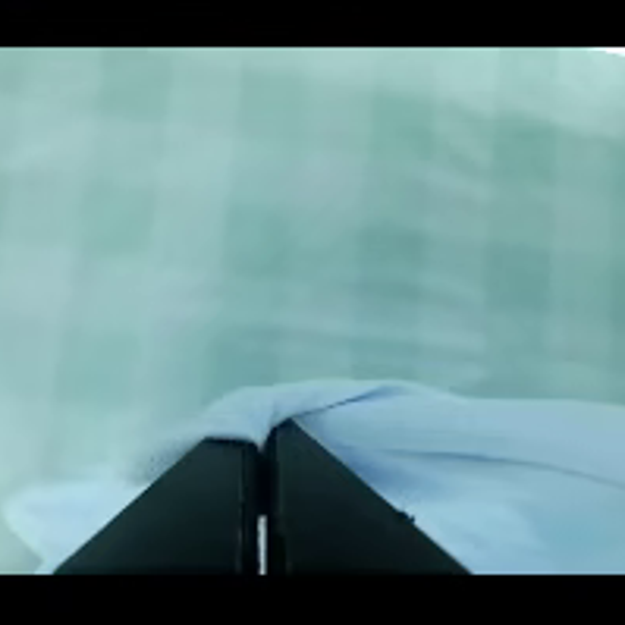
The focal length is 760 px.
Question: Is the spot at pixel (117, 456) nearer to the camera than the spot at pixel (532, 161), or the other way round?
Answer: The spot at pixel (117, 456).

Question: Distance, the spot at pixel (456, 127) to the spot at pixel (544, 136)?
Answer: 2.2 inches.

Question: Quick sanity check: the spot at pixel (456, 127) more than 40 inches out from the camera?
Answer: Nope.

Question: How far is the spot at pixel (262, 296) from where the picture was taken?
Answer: 16.4 inches.

